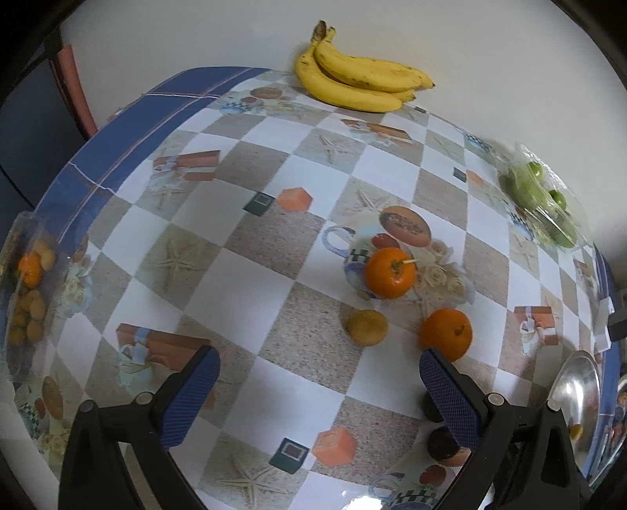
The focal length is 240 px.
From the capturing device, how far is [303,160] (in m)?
0.228

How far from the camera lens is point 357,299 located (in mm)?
179

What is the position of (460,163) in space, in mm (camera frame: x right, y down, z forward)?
(196, -156, 263)

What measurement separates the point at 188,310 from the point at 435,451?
8.33 inches

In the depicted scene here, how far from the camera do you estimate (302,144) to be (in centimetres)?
23.8

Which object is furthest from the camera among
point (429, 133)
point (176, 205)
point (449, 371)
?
point (429, 133)

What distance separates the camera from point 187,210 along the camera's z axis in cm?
19.6

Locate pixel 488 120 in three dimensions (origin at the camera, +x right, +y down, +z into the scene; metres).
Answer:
(0.297, -0.271, 0.274)

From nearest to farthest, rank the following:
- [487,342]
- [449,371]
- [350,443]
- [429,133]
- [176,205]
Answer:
[449,371] → [350,443] → [487,342] → [176,205] → [429,133]

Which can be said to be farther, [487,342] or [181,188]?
[181,188]

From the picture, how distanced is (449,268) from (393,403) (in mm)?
127

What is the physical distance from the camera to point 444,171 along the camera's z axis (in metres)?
0.247

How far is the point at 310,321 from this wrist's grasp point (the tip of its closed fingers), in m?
0.039

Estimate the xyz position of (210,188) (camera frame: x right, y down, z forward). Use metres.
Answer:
(-0.104, -0.086, 0.207)

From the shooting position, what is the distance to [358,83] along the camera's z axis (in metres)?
0.252

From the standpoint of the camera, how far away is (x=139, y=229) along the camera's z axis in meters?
0.185

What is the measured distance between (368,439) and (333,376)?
2.17 inches

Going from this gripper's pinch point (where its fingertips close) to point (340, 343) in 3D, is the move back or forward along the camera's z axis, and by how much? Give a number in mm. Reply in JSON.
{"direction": "forward", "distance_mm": 35}

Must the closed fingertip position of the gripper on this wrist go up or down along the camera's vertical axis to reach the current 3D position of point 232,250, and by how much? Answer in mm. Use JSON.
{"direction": "up", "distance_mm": 56}

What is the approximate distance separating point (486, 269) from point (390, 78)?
279 millimetres

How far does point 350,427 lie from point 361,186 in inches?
8.23

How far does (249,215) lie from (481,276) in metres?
0.225

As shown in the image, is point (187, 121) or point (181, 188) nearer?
point (181, 188)

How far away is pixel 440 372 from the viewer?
0.088 meters

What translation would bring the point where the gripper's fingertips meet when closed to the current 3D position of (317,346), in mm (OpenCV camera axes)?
(0, 14, 33)

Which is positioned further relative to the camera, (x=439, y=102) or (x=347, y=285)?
(x=439, y=102)

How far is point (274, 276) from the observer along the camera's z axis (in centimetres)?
18.0
